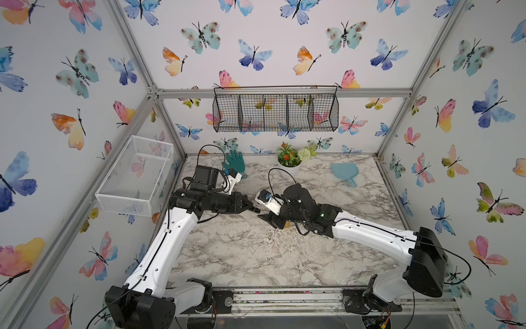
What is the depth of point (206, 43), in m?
0.817
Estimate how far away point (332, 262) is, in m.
0.848
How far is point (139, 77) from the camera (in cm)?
86.8
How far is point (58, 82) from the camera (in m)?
0.566
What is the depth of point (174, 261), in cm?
45.2
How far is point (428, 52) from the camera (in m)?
0.833
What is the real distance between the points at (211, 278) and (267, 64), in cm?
90.6
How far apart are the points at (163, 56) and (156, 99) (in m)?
0.190
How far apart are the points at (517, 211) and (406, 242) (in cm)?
38.9
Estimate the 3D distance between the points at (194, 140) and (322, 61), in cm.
79.0
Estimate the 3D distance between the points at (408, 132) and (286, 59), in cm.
68.9
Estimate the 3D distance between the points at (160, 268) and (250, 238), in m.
0.522
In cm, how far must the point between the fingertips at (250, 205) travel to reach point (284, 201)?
12.4
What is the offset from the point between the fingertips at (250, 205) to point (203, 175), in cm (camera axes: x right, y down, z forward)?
-11.2, -10.6, -16.1
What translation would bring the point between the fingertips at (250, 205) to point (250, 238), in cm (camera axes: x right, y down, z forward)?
-1.8, 17.5, 17.8
